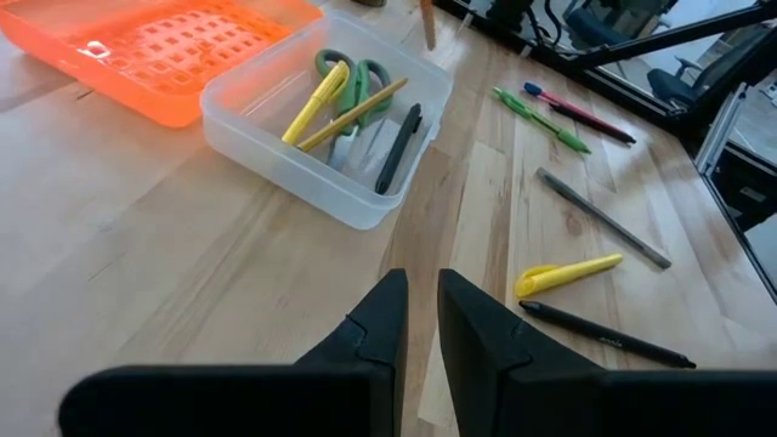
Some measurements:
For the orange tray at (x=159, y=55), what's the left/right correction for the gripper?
0.180 metres left
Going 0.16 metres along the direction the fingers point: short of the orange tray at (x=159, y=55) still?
yes
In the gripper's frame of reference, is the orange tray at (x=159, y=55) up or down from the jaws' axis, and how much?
0.073 metres up
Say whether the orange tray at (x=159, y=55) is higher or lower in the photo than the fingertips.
higher
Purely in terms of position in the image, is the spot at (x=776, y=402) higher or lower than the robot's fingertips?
lower
